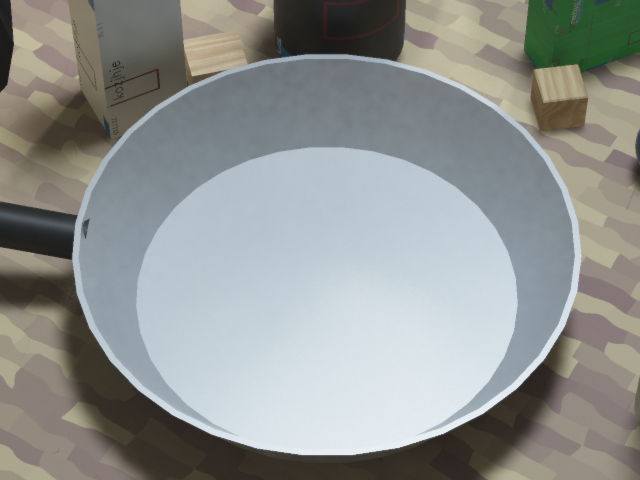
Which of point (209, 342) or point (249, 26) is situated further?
point (249, 26)

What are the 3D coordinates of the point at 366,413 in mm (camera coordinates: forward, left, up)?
(975, -22, -81)

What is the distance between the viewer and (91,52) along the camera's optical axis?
41.32 inches

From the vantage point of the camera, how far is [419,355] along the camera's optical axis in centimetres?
99.5

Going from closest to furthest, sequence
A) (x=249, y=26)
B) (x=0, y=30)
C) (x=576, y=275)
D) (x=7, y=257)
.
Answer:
(x=0, y=30) < (x=576, y=275) < (x=7, y=257) < (x=249, y=26)

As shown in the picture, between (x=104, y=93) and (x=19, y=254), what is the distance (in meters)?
0.09

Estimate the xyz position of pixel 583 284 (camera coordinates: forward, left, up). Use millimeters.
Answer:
(1026, -130, -22)

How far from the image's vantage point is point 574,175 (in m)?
1.07

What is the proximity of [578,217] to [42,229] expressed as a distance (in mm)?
269

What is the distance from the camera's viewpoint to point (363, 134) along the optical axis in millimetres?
1072

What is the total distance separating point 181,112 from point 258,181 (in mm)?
54

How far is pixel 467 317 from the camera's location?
1009 millimetres

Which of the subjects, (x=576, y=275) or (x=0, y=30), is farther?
(x=576, y=275)

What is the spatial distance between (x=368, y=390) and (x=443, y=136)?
0.15 m

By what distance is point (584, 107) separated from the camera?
1.08m

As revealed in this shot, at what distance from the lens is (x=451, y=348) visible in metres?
1.00

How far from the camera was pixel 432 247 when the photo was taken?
1.03 metres
